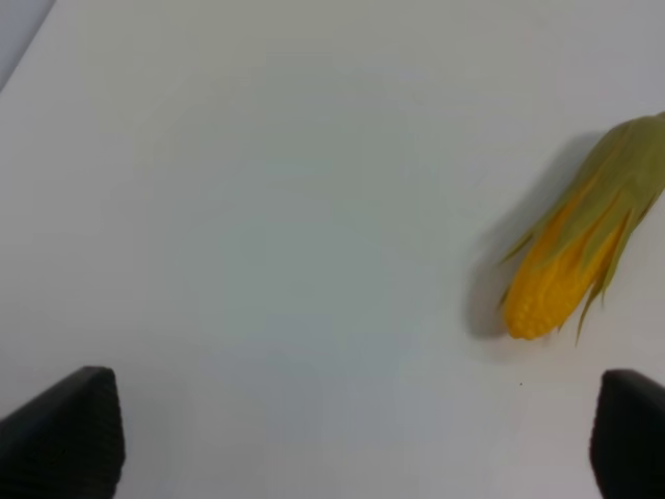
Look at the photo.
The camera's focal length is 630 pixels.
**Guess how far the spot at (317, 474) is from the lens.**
The depth is 332 millimetres.

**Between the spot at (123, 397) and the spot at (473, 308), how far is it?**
The distance is about 207 millimetres.

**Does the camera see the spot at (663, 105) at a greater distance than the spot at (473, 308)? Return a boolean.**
true

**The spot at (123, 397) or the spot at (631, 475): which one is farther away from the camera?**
The farther one is the spot at (123, 397).

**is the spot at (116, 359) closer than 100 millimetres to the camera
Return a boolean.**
false

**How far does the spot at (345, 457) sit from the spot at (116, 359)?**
Close to 140 millimetres.

